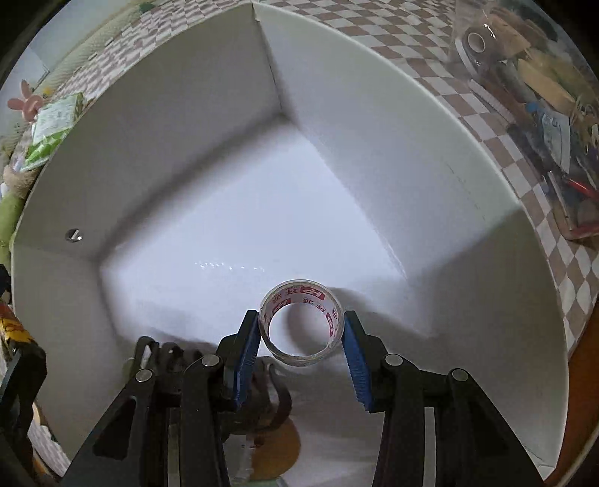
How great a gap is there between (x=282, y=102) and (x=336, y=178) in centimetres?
8.0

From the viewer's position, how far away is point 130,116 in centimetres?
9.6

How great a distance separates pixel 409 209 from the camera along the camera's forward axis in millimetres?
97

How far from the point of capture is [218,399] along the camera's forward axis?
62 millimetres

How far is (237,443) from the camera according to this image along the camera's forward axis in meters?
0.12

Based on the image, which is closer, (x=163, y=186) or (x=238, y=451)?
(x=238, y=451)

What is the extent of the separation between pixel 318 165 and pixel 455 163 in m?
0.13

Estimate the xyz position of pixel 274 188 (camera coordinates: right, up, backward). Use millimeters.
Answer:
(-20, 52, -167)

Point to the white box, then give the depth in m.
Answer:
[374, 123], 0.077 m

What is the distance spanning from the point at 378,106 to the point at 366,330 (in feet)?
0.43

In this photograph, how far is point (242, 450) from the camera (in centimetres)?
12.3

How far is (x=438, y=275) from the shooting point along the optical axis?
10.1 centimetres

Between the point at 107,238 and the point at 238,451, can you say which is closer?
the point at 238,451

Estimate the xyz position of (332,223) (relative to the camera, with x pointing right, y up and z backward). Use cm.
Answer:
(2.1, 2.4, -15.9)

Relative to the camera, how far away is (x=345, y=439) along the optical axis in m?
0.14

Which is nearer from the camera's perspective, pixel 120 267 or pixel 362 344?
pixel 362 344

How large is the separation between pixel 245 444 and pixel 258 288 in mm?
120

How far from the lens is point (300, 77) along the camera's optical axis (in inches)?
4.04

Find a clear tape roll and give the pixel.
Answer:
(301, 322)
